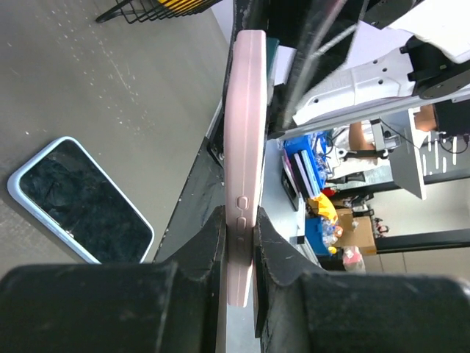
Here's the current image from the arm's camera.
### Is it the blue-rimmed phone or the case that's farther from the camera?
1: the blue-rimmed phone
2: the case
1

